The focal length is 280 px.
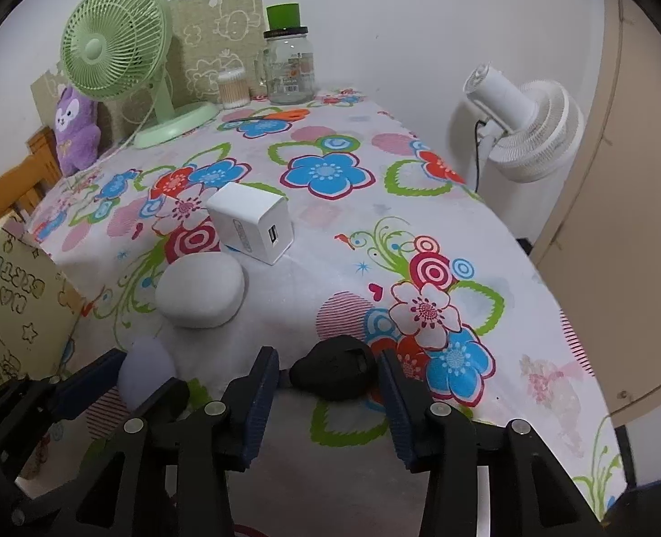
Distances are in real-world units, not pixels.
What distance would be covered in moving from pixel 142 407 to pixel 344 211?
6.87 inches

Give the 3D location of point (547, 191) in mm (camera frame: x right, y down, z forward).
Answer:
(874, -327, 840)

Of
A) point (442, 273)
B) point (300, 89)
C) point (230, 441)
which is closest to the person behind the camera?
point (230, 441)

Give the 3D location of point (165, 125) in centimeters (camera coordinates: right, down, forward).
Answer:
(-27.6, -24.8, 36.7)

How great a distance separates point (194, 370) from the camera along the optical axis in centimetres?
12.3

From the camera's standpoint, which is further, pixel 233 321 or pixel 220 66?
pixel 220 66

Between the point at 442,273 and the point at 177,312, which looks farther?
the point at 442,273

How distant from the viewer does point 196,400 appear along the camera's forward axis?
0.369ft

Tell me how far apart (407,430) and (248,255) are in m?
0.14

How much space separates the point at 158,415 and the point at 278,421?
0.05 m

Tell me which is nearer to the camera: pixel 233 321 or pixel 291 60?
pixel 233 321

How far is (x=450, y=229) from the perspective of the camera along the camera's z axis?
0.604 feet

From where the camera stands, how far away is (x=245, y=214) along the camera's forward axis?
5.73 inches

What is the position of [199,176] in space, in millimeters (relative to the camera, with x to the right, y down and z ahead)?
(-135, -98, 255)

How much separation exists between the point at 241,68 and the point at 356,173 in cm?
38.7

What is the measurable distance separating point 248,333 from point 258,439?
0.07m

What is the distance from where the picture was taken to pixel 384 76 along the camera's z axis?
0.51 m

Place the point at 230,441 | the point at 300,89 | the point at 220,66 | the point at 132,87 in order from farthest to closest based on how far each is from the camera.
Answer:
the point at 220,66 > the point at 300,89 > the point at 132,87 > the point at 230,441

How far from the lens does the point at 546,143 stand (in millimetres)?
375

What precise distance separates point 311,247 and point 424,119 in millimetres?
619

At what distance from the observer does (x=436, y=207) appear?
7.92 inches

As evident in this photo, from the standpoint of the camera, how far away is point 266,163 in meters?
0.26

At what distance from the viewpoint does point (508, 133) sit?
1.544ft
